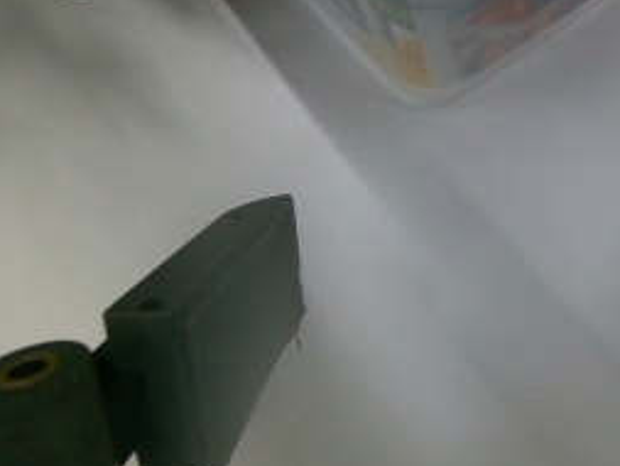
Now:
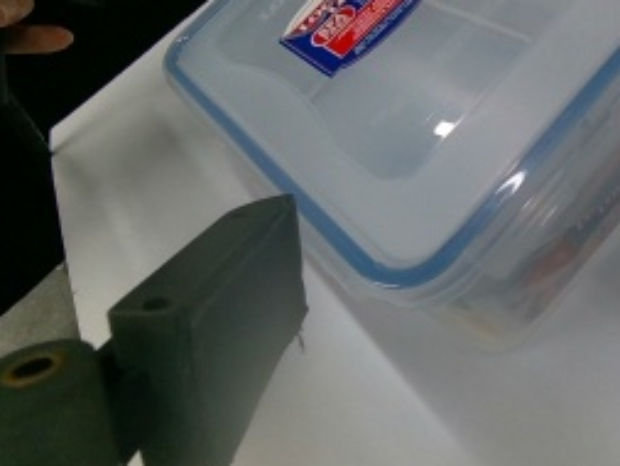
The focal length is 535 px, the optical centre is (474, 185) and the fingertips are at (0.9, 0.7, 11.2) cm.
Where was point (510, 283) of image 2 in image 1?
[468, 4]
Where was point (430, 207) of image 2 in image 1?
out of view
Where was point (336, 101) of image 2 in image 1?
out of view
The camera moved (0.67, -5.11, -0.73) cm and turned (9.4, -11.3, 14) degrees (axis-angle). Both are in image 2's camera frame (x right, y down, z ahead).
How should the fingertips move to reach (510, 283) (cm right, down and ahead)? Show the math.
Match in image 1: (468, 4)
Lens distortion: small
Corrected for the turn = (468, 4) rotated by (-9.4, 11.3, -14) degrees = (540, 90)
Parallax in y = 90 − 283 = -193 px
Pixels from centre = 90 − 185 = -95 px
Depth = (focal length × move down − pixels from centre × move ahead) / parallax = (535 × (-5.11) − (-95) × (-0.73)) / (-193) = (-2733.85 − 69.35) / (-193) = -2803.2 / (-193) = 14.5 cm
Right of the camera = (x − centre x) × depth / focal length = (510 − 474) × 14.5 / 535 = 1.0 cm
Down from the camera = (y − centre y) × depth / focal length = (283 − 185) × 14.5 / 535 = 2.7 cm
Offset = (right, down, depth) − fingertips = (1.0, 2.7, 14.5) − (0.9, 0.7, 11.2) = (0.1, 2.0, 3.3) cm
Between the fingers? no
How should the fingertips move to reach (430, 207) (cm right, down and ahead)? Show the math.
Match in image 1: out of view, so can't triangulate
Estimated depth ≈ 12.5 cm
Right of the camera = (x − centre x) × depth / focal length = (430 − 474) × 12.5 / 535 = -1.0 cm
Down from the camera = (y − centre y) × depth / focal length = (207 − 185) × 12.5 / 535 = 0.5 cm
Offset = (right, down, depth) − fingertips = (-1.0, 0.5, 12.5) − (0.9, 0.7, 11.2) = (-1.9, -0.2, 1.3) cm
Between the fingers? maybe
